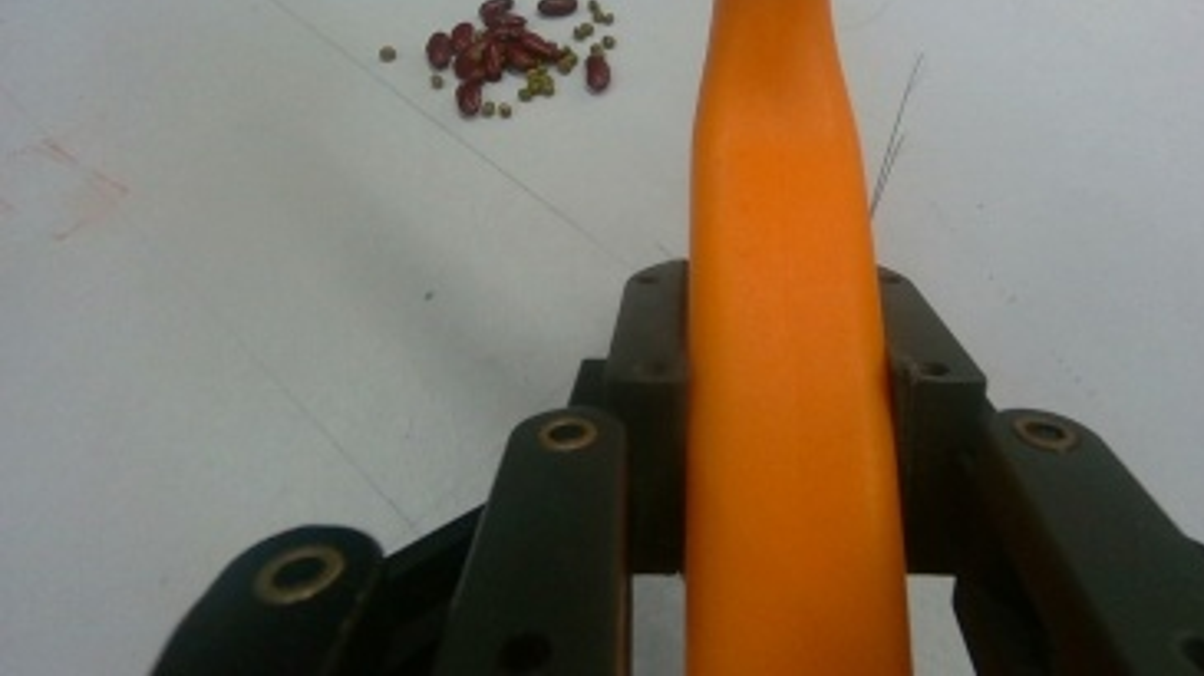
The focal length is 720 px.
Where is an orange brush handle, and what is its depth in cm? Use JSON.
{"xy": [793, 545], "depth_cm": 7.2}
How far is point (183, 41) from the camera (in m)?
0.27
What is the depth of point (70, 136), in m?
0.24
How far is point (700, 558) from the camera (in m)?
0.07
